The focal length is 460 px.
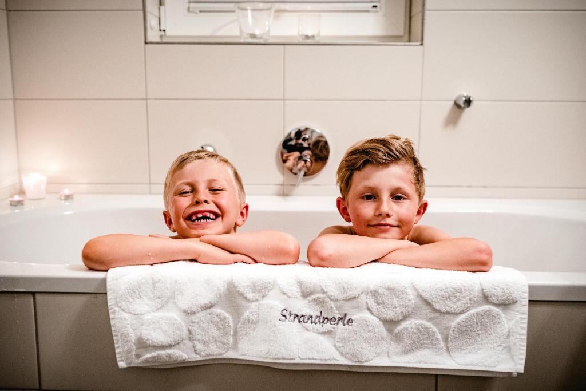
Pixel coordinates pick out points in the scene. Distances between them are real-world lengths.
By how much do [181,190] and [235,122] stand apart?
0.58m

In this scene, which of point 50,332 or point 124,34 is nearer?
point 50,332

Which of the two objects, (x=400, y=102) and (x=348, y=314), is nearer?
(x=348, y=314)

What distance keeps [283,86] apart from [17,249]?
96cm

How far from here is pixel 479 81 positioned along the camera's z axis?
5.08 feet

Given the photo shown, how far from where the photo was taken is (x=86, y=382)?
875 mm

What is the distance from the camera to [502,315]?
0.80m

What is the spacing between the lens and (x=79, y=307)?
0.85m

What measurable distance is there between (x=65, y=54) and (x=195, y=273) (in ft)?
3.71

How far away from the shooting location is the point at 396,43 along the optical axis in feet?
4.99

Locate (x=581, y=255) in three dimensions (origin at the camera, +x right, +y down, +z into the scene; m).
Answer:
(0.90, 0.19, 1.43)

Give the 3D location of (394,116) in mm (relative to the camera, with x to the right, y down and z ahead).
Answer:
(346, -270, 1572)

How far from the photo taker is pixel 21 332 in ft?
2.82

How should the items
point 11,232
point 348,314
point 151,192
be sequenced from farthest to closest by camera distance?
point 151,192 → point 11,232 → point 348,314

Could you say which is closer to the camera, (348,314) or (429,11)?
(348,314)

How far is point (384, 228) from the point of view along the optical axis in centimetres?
102

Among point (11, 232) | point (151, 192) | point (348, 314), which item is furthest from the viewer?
point (151, 192)

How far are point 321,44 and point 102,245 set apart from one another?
3.32ft

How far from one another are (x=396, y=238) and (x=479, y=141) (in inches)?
29.5

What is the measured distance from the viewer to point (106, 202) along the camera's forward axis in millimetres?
1543

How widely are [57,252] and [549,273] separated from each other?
4.41 feet

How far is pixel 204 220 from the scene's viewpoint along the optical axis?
105 centimetres

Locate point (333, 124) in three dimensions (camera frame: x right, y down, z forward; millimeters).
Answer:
(139, -245, 1583)
